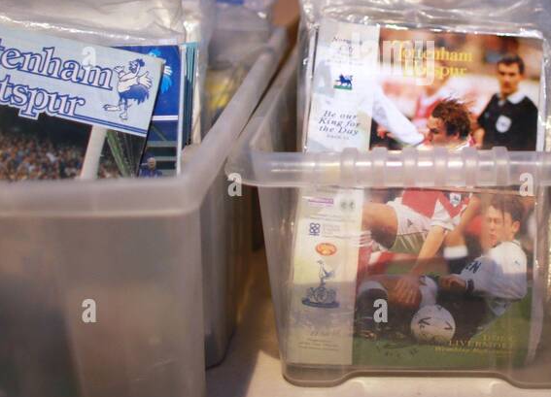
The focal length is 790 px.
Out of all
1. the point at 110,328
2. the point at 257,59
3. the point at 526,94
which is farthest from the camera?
the point at 257,59

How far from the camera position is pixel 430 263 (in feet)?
2.46

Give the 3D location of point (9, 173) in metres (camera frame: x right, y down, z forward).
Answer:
(-0.23, -0.02, 0.74)

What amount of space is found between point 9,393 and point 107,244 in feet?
0.59

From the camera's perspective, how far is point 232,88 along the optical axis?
95 centimetres

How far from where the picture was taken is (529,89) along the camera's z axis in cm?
82

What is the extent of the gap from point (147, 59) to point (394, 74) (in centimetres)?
26

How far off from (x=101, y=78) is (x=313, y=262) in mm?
263

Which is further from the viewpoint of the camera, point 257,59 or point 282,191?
point 257,59

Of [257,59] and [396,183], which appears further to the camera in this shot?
[257,59]

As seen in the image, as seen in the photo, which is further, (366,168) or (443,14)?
(443,14)

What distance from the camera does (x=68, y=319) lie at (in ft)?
2.28

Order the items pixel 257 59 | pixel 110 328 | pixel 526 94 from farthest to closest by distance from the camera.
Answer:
pixel 257 59 → pixel 526 94 → pixel 110 328

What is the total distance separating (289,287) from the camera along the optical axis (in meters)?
0.79

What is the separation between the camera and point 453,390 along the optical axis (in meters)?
0.79

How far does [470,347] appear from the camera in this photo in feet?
2.56

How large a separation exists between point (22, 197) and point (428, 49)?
0.44 m

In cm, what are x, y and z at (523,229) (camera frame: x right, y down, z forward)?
(23, 3, 73)

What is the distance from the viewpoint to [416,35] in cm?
85

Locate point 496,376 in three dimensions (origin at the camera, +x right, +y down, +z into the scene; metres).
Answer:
(0.22, 0.18, 0.80)

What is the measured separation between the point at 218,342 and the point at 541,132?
40 centimetres

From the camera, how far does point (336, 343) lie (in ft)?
2.60

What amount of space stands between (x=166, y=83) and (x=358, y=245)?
0.24 m
